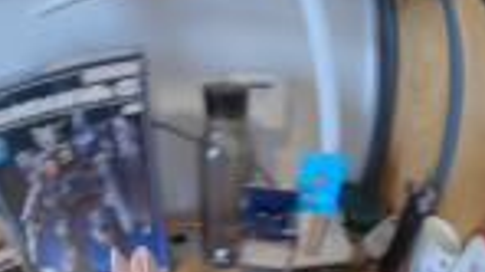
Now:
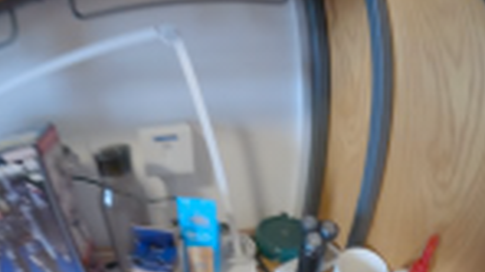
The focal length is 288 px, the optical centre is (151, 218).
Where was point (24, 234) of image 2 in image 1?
[91, 197]
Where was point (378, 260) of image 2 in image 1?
[450, 228]
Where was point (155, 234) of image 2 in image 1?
[274, 196]
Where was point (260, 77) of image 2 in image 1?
[339, 40]
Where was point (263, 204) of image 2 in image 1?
hidden
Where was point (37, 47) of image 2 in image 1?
out of view
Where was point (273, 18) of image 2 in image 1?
out of view
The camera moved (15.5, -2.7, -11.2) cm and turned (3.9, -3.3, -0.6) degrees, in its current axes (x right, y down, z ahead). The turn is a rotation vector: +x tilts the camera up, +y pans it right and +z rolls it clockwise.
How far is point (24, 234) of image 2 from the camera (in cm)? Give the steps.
Same point in image 1: (91, 197)
Lens distortion: too large to triangulate
Depth ≈ 43.2 cm
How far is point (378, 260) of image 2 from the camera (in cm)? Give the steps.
Same point in image 1: (450, 228)
Lens distortion: too large to triangulate
Depth ≈ 34.2 cm
